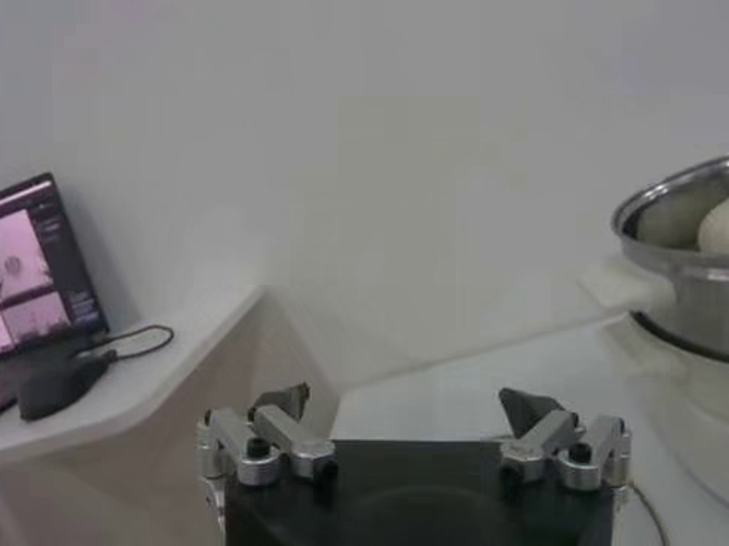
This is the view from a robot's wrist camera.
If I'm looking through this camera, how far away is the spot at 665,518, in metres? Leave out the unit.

0.369

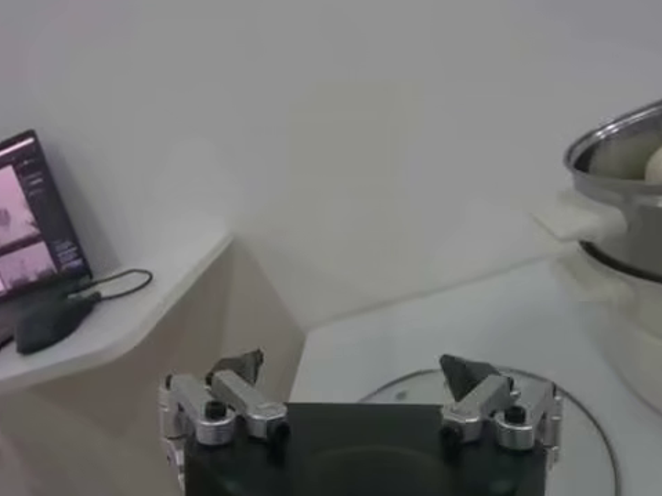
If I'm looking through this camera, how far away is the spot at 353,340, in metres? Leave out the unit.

0.680

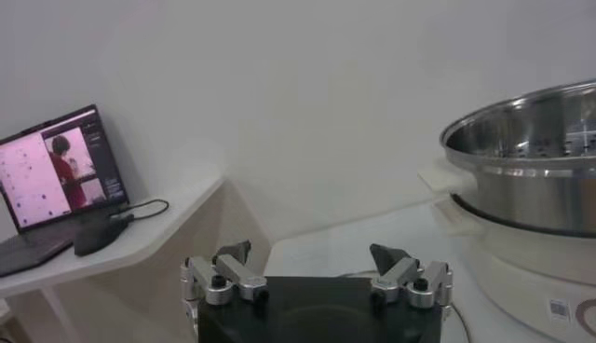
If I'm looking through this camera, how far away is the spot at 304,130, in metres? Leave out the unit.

0.707

